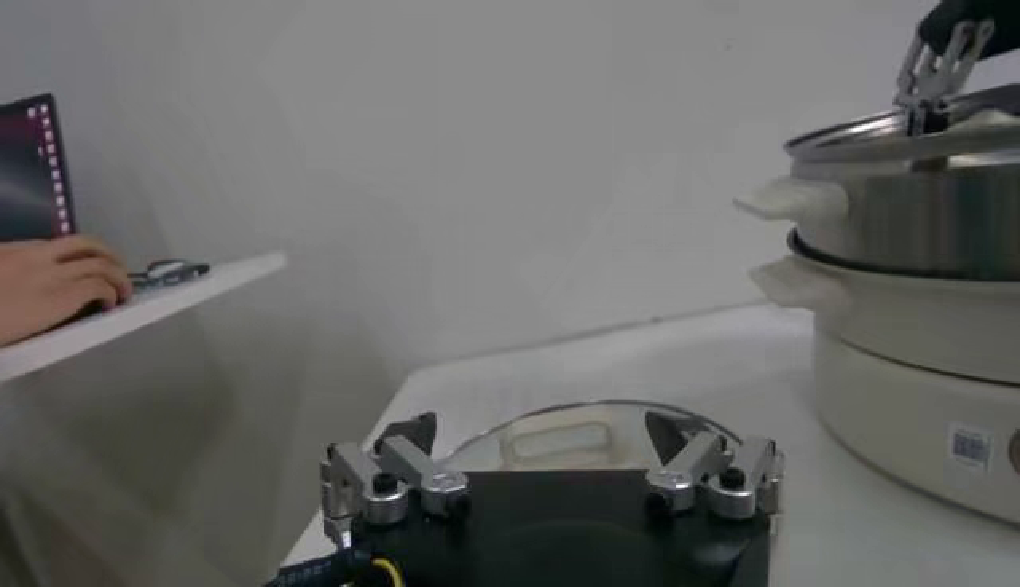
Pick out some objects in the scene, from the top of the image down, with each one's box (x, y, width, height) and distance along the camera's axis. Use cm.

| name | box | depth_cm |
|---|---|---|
| white electric cooker | [736, 2, 284, 520] | 27.7 |
| silver steamer pot | [736, 85, 284, 196] | 29.2 |

